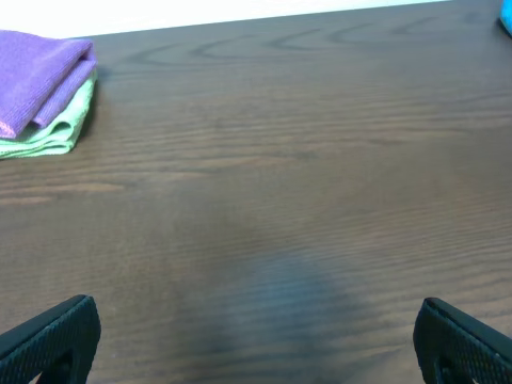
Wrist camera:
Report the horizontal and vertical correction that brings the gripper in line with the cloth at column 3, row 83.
left: 9.4 inches / up: 0.9 inches
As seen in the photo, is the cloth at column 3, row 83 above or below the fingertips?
above
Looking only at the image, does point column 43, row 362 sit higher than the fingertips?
no
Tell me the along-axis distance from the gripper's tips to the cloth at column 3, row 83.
10.5 inches
